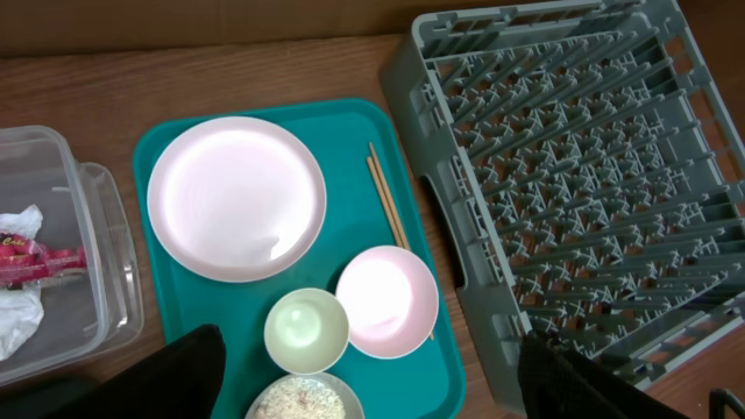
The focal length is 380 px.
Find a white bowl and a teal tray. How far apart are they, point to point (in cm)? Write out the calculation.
White bowl: pixel (306, 327), depth ≈ 35.1 cm
Teal tray: pixel (410, 388), depth ≈ 44.7 cm
Offset in the image plane ≈ 14.6 cm
Depth offset = 44.7 - 35.1 = 9.6 cm
Straight-line distance = sqrt(offset in the image plane^2 + depth offset^2) = sqrt(14.6^2 + 9.6^2) = 17.5 cm
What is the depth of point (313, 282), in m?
0.436
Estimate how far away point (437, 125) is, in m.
0.442
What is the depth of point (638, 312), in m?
0.549
